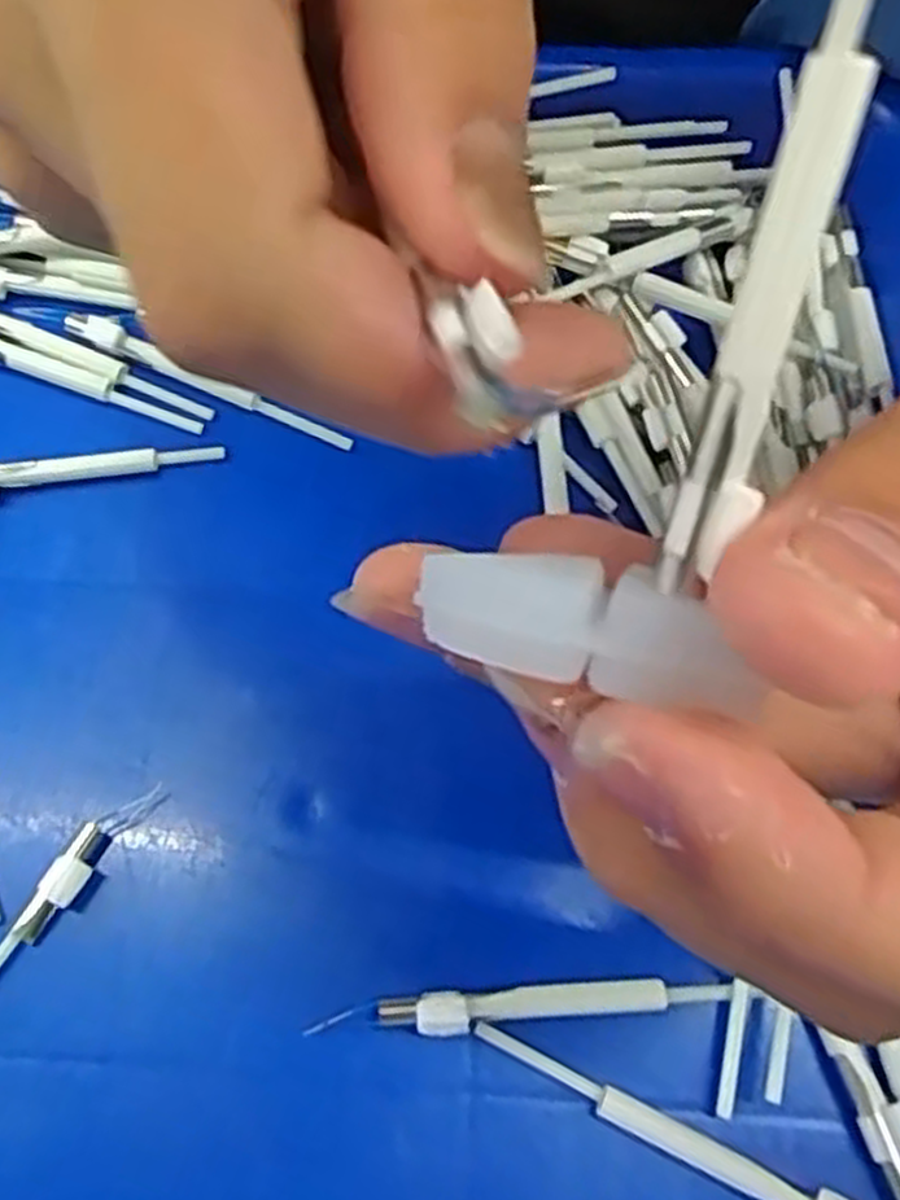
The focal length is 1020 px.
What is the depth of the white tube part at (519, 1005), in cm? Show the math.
Endpoints: (322, 1022), (735, 994)
Real span ≈ 6.8 cm
Span in the image = √((735 - 322)² + (1022 - 994)²) = 414 px
Distance = focal length × real span / span in the image = 1020 × 6.8 / 414 = 16.8 cm
